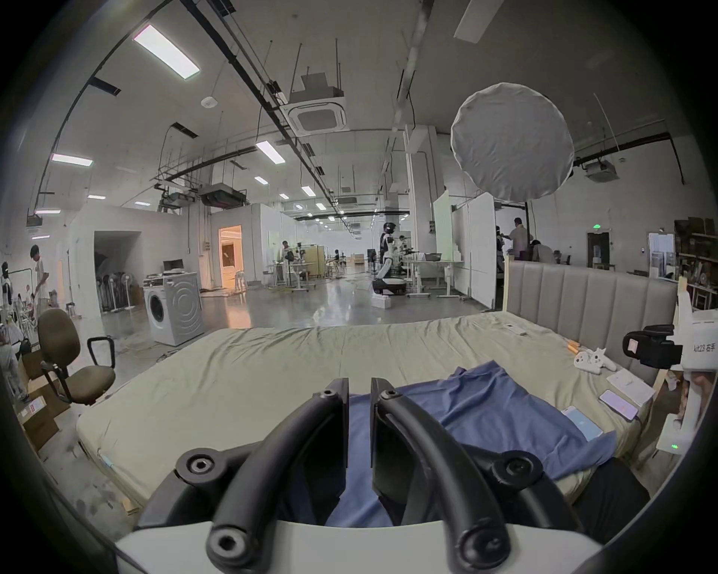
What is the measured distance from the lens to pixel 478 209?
290.2 centimetres

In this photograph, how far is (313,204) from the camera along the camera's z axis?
767.2cm

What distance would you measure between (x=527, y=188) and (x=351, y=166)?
798.8 centimetres

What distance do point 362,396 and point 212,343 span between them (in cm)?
91.0

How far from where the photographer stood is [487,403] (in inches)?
18.24

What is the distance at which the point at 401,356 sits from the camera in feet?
2.713

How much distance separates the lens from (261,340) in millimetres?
1043

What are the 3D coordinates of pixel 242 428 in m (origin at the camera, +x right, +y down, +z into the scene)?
(-0.302, 0.364, 0.418)

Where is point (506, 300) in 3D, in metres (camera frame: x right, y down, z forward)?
(1.003, 0.088, 1.223)

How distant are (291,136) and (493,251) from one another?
4903 mm

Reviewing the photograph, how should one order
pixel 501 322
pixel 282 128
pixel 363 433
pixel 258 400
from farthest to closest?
pixel 282 128 → pixel 501 322 → pixel 258 400 → pixel 363 433

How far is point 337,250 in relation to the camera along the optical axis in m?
7.531

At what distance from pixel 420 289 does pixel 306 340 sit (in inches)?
150.81

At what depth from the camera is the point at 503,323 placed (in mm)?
1040

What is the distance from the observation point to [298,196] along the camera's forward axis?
297.63 inches

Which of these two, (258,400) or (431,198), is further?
(431,198)

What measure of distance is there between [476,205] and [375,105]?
4297mm

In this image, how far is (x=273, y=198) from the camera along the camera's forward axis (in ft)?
24.487

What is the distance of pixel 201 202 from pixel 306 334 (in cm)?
796.8

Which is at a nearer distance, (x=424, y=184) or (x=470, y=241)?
(x=470, y=241)

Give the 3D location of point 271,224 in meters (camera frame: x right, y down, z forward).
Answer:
(-3.250, -2.343, 7.213)

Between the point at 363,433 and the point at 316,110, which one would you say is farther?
the point at 316,110

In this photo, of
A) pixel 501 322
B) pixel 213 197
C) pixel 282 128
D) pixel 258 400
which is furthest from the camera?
pixel 213 197
